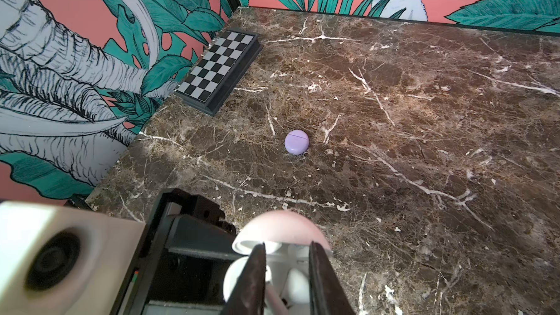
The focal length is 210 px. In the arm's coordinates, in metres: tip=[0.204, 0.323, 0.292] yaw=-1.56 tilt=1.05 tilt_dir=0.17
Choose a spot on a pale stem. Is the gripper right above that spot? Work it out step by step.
Pale stem: at (275, 297)
Spot straight below the gripper: (287, 256)
Offset right in the image ≈ -0.004 m
Offset up in the image ≈ -0.015 m
Image right, in the arm's axes = (cos(yaw), sin(yaw)) = (cos(-1.56), sin(-1.56)) = (0.011, -1.000)
Image up, in the arm's axes = (-sin(yaw), cos(yaw)) = (1.000, 0.011)
Move = offset right × image right + offset up × image up = -0.004 × (0.011, -1.000) + (-0.015) × (1.000, 0.011) = (-0.015, 0.004) m
Target = tip + move = (0.204, 0.323) + (-0.015, 0.004) = (0.189, 0.327) m
Length of the move = √((-0.015)² + 0.004²) = 0.016 m
Lined up (within 0.02 m)? 0.016 < 0.02, so yes
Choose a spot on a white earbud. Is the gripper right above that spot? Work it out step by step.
White earbud: at (298, 284)
Spot straight below the gripper: (287, 256)
Offset right in the image ≈ 0.005 m
Offset up in the image ≈ -0.010 m
Image right, in the arm's axes = (cos(yaw), sin(yaw)) = (cos(-1.56), sin(-1.56)) = (0.011, -1.000)
Image up, in the arm's axes = (-sin(yaw), cos(yaw)) = (1.000, 0.011)
Move = offset right × image right + offset up × image up = 0.005 × (0.011, -1.000) + (-0.010) × (1.000, 0.011) = (-0.010, -0.005) m
Target = tip + move = (0.204, 0.323) + (-0.010, -0.005) = (0.194, 0.318) m
Length of the move = √((-0.010)² + (-0.005)²) = 0.011 m
Lined up (within 0.02 m)? 0.011 < 0.02, so yes
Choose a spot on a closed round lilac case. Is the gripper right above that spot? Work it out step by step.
Closed round lilac case: at (296, 142)
Spot straight below the gripper: (287, 256)
Offset right in the image ≈ -0.040 m, ignoring height (the point only appears right of the landing spot because of the viewpoint)
Offset up in the image ≈ 0.202 m
Image right, in the arm's axes = (cos(yaw), sin(yaw)) = (cos(-1.56), sin(-1.56)) = (0.011, -1.000)
Image up, in the arm's axes = (-sin(yaw), cos(yaw)) = (1.000, 0.011)
Move = offset right × image right + offset up × image up = -0.040 × (0.011, -1.000) + 0.202 × (1.000, 0.011) = (0.202, 0.042) m
Target = tip + move = (0.204, 0.323) + (0.202, 0.042) = (0.406, 0.365) m
Length of the move = √(0.202² + 0.042²) = 0.206 m
Lined up (within 0.02 m)? 0.206 ≥ 0.02, so no
